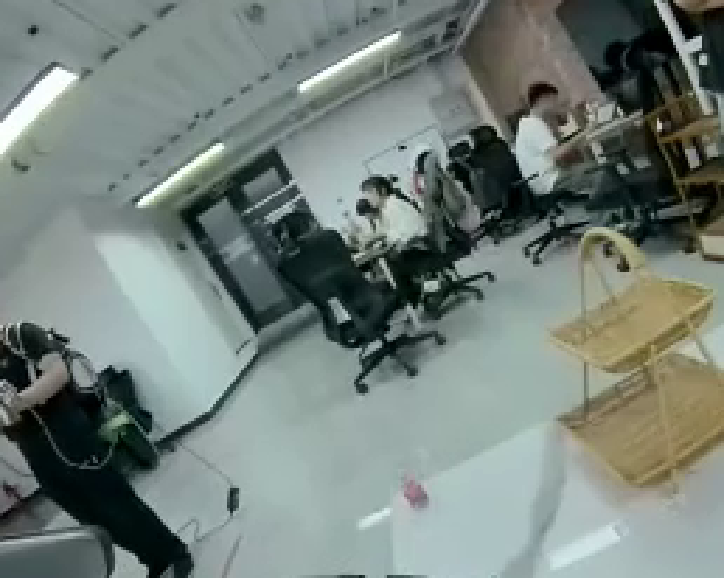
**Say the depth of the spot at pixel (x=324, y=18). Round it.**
Depth: 3.91 metres.

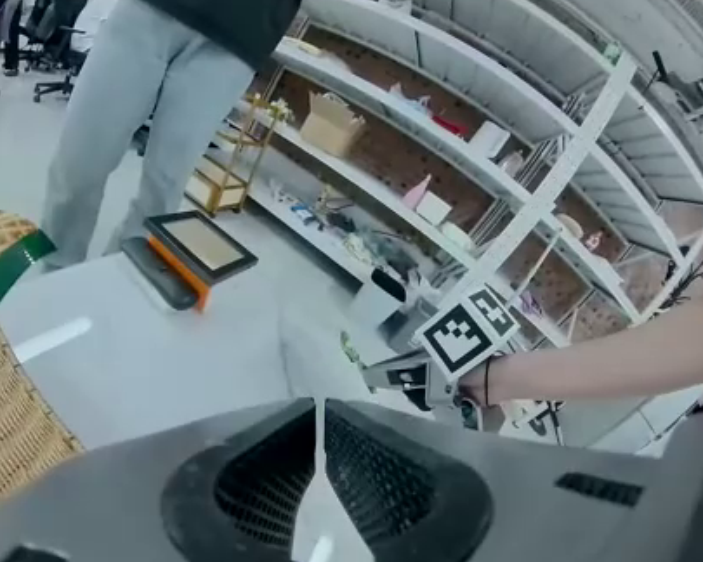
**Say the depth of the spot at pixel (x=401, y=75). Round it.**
Depth: 1.55 metres.

